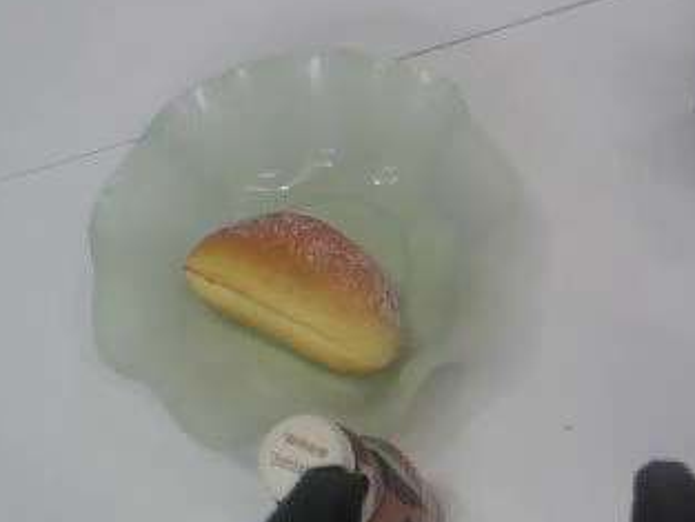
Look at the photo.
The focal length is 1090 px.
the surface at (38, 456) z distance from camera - 590 millimeters.
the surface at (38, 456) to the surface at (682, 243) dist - 352 millimeters.
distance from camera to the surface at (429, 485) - 535 millimeters.
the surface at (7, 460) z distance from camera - 593 millimeters.
